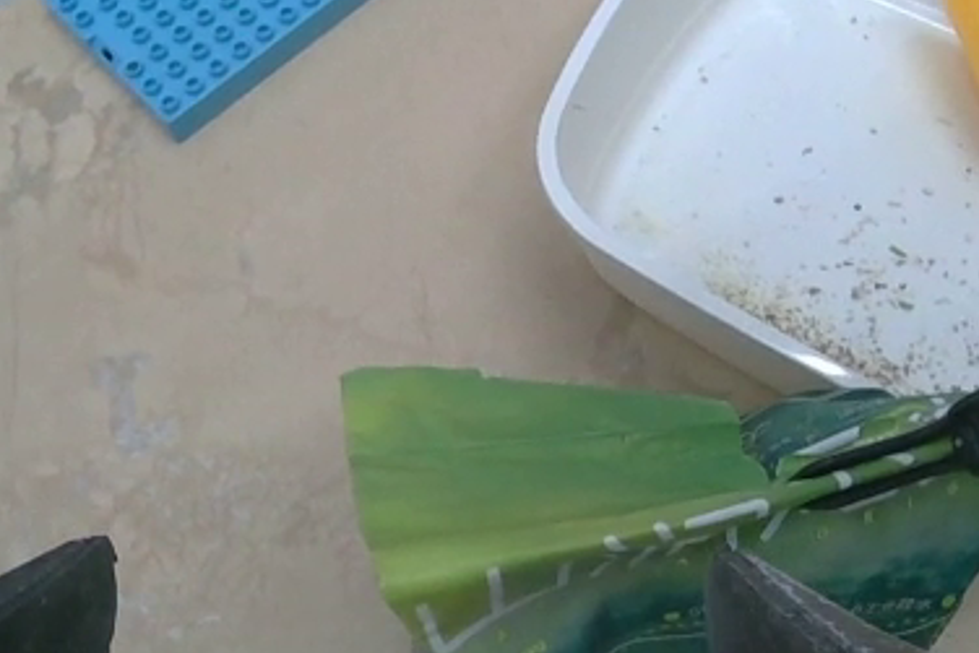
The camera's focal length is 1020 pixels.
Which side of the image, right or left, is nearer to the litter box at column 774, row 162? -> right
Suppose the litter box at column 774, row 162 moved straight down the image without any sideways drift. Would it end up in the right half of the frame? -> yes
